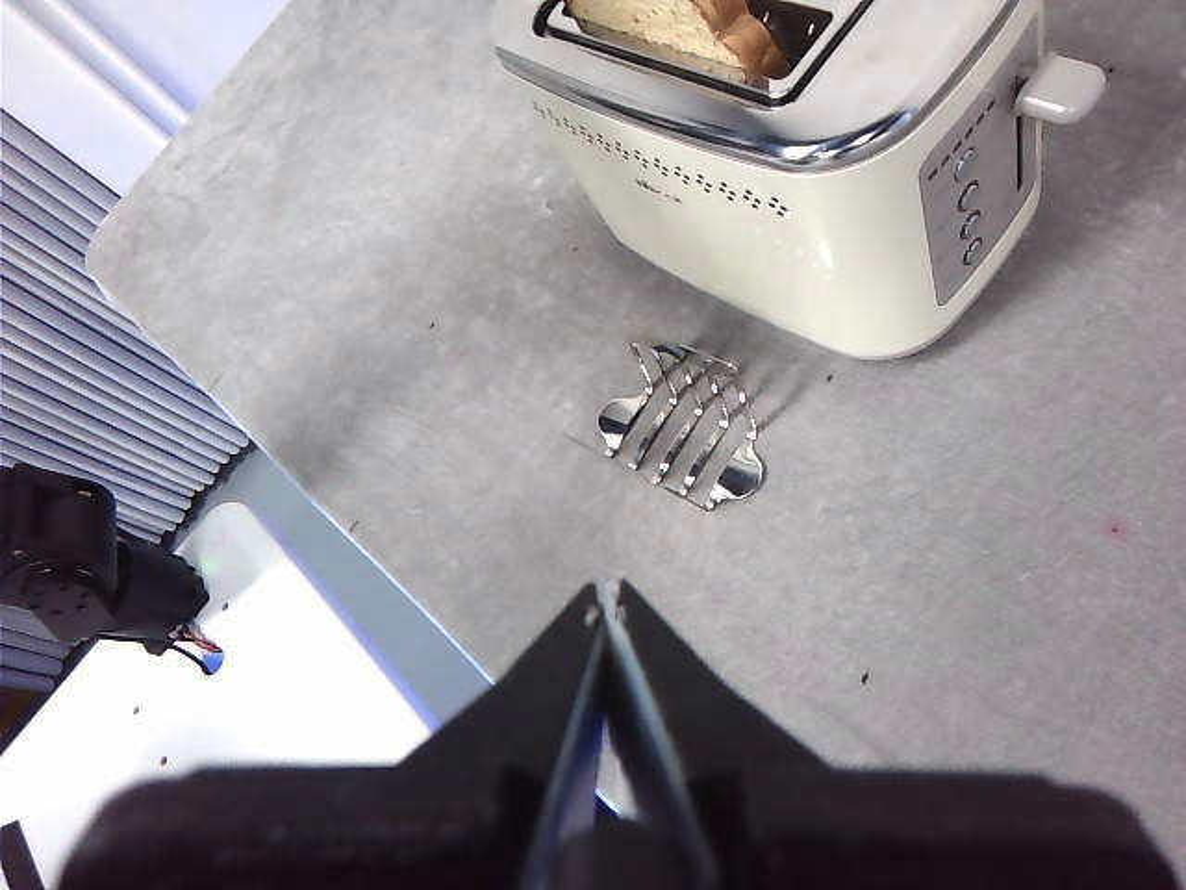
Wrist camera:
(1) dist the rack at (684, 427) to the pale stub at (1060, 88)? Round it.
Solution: 24 cm.
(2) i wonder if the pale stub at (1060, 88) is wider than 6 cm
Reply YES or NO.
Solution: NO.
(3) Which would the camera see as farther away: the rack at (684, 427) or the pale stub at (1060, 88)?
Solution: The rack.
